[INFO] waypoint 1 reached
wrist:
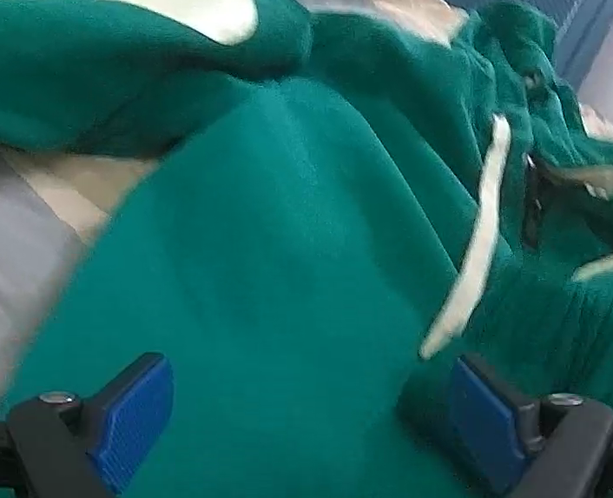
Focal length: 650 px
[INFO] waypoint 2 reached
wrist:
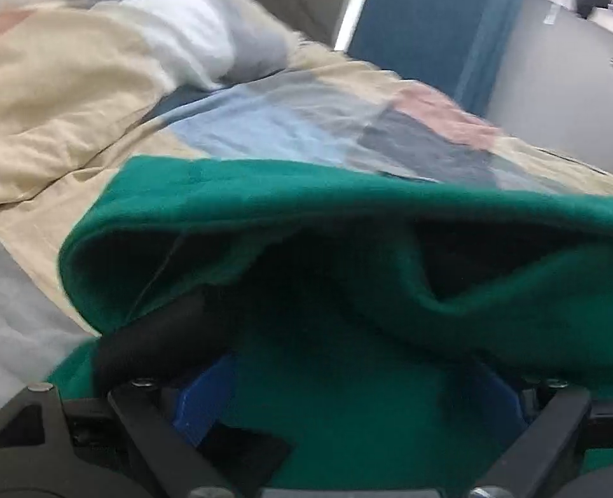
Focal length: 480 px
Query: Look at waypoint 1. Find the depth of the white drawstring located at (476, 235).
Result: Relative to the camera, the white drawstring located at (476, 235) sits at a depth of 0.363 m.
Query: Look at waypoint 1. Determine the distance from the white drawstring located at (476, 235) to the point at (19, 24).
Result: A string stretched from the white drawstring located at (476, 235) to the point at (19, 24) would measure 0.265 m.
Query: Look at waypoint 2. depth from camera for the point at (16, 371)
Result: The distance from the camera to the point at (16, 371) is 0.210 m.
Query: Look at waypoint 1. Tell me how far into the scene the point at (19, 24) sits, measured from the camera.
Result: The scene depth at the point at (19, 24) is 0.270 m.
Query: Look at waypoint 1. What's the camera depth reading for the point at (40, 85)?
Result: The range from the camera to the point at (40, 85) is 0.284 m.
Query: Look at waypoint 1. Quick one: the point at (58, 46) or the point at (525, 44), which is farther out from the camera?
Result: Out of the point at (525, 44) and the point at (58, 46), the one further from the camera is the point at (525, 44).
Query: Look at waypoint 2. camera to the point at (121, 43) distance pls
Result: Along the camera's viewing axis, the point at (121, 43) is 0.415 m out.
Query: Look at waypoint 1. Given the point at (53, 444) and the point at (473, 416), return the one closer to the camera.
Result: Of the point at (53, 444) and the point at (473, 416), the camera is closer to the point at (53, 444).
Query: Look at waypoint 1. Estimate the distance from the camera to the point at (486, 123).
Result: Measured from the camera, the point at (486, 123) is 0.479 m away.
